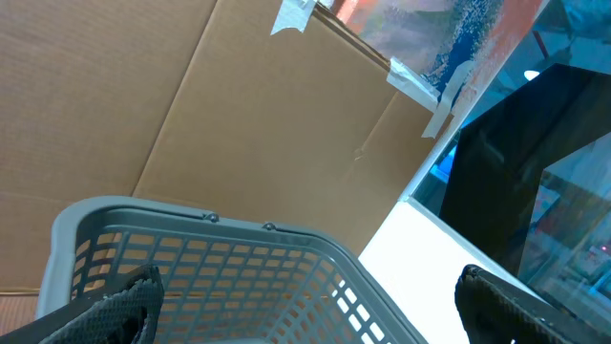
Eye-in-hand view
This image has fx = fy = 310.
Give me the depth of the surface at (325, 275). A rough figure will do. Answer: 0.56 meters
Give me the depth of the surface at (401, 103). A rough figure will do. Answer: 0.64 meters
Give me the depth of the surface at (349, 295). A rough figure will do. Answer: 0.63 meters
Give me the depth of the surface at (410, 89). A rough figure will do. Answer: 0.63 meters
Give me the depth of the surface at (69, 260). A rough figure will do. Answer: 0.26 meters
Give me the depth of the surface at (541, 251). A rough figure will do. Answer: 0.60 meters
